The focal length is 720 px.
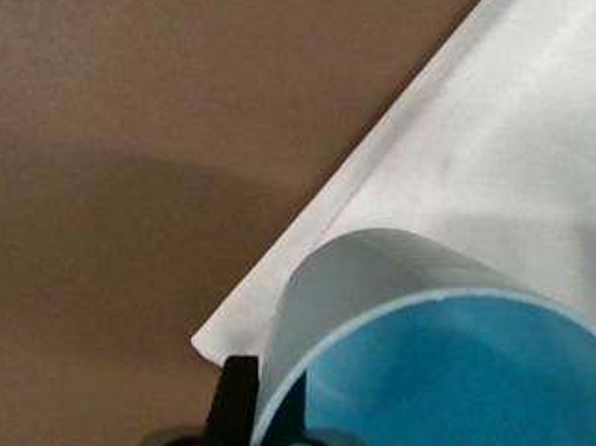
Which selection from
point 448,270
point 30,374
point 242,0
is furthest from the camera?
point 30,374

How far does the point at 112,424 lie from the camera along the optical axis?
276 mm

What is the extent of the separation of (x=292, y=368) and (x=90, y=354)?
0.16 m

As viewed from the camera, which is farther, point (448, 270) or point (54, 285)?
point (54, 285)

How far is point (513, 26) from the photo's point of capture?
250mm

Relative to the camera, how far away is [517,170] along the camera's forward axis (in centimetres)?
26.0

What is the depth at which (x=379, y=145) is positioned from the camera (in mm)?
257

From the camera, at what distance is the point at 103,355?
0.27m

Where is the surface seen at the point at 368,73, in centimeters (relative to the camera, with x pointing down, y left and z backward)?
(-5.4, -2.5, -25.5)

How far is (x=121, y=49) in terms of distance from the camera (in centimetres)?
25.0

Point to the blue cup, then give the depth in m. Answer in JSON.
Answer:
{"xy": [470, 419], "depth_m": 0.192}

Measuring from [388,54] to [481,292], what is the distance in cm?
14.3

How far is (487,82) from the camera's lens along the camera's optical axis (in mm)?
253

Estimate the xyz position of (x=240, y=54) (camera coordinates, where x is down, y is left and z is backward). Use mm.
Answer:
(-60, 20, -252)

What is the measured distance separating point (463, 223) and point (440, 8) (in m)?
0.08

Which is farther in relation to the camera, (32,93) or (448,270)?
(32,93)

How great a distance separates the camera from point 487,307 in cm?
19.5

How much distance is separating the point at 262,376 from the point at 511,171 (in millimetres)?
145
